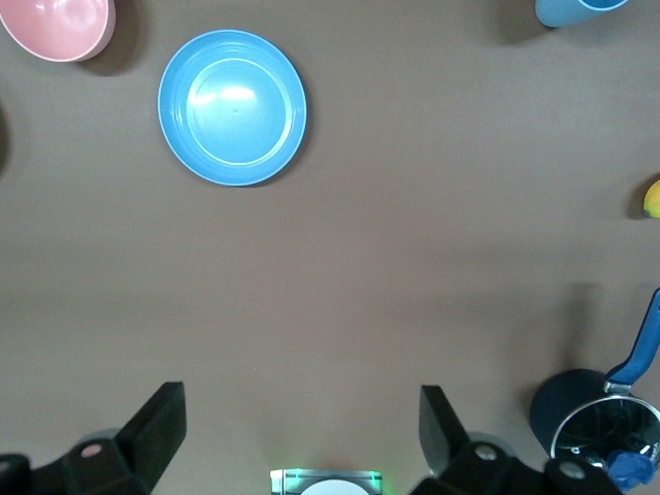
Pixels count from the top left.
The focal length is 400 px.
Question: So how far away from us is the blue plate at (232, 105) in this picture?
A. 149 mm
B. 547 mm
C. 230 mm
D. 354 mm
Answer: B

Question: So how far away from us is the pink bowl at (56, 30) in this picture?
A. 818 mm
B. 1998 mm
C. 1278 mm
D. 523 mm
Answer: D

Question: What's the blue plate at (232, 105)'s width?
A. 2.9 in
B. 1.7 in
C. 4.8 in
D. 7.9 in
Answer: D

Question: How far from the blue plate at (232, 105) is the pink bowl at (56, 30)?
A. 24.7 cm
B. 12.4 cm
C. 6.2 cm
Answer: A

